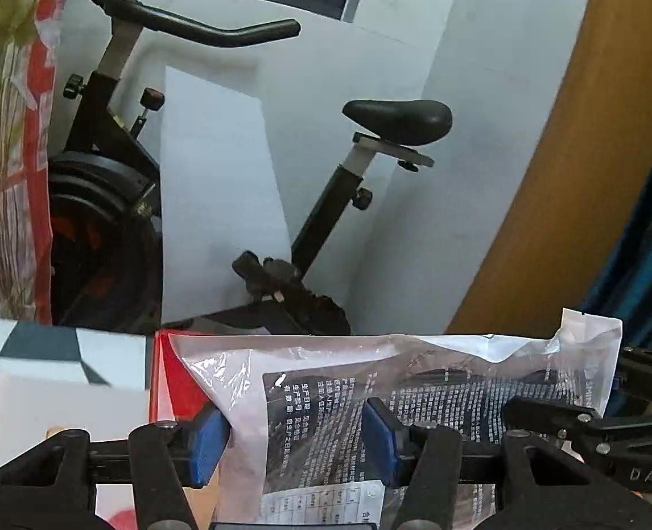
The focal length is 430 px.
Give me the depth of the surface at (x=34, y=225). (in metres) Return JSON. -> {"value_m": 0.632}
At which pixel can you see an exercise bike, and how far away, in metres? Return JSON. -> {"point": [106, 239], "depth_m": 0.858}
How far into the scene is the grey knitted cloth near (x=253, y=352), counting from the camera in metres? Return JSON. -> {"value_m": null}
